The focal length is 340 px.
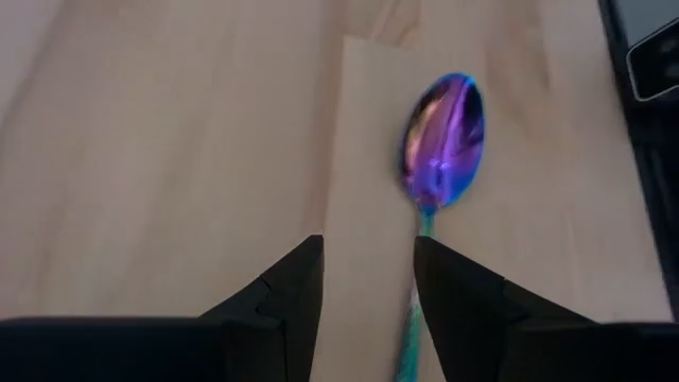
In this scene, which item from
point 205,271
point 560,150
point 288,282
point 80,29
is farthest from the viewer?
point 560,150

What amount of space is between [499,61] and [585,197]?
0.10 m

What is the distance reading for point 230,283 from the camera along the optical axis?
0.14m

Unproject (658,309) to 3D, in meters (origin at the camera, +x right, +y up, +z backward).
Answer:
(0.182, -0.066, -0.196)

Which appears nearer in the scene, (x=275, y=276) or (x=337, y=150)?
(x=275, y=276)

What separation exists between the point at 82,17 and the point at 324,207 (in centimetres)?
14.9

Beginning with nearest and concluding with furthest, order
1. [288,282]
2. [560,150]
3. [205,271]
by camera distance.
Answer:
1. [288,282]
2. [205,271]
3. [560,150]

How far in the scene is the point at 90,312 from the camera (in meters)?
0.13

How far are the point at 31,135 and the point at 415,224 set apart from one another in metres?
0.17

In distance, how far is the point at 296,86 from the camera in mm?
183

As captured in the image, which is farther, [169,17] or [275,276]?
[169,17]

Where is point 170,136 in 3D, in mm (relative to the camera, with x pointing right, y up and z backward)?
(-79, 27, -157)

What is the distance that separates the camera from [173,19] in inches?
6.97

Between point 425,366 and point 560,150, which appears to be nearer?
point 425,366

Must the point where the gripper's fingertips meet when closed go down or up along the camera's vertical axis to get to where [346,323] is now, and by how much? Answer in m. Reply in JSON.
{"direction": "down", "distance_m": 0.037}

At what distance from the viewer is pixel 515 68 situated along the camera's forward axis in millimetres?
231

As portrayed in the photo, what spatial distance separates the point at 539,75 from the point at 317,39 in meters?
0.15

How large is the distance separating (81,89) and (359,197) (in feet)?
0.45

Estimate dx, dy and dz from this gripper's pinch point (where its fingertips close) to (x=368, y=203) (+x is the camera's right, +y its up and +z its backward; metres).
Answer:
(0.003, 0.015, -0.062)

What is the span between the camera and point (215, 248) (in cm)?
14.7

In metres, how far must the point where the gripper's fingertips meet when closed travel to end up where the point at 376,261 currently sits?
0.06

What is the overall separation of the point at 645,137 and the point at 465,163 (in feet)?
0.55

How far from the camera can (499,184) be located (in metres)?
0.20

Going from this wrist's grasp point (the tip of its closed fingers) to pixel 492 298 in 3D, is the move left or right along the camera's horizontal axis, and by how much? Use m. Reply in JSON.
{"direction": "right", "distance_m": 0.019}

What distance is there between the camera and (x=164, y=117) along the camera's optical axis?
0.16 meters

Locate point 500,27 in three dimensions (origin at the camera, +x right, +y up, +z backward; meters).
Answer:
(0.112, 0.118, -0.240)

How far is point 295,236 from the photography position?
6.18 inches
